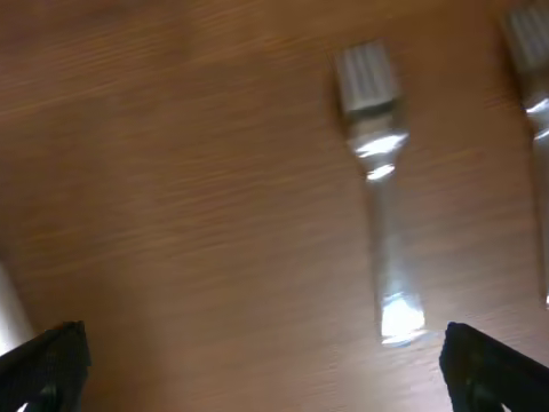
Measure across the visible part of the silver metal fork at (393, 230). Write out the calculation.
Physical span ≈ 18.7 cm
Opposite edges: (362, 45), (412, 340)
Span in the image = √((412 − 362)² + (340 − 45)²) = 299 px
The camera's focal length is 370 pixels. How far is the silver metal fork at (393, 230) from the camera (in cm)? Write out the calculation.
Distance = focal length × physical span ÷ span in the image = 370 × 18.7 ÷ 299 = 23.1 cm
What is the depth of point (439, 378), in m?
0.248
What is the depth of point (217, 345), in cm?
24.1
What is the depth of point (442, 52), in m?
0.210
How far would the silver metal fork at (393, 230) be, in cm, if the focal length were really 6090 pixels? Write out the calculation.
Distance = focal length × physical span ÷ span in the image = 6090 × 18.7 ÷ 299 = 380.9 cm
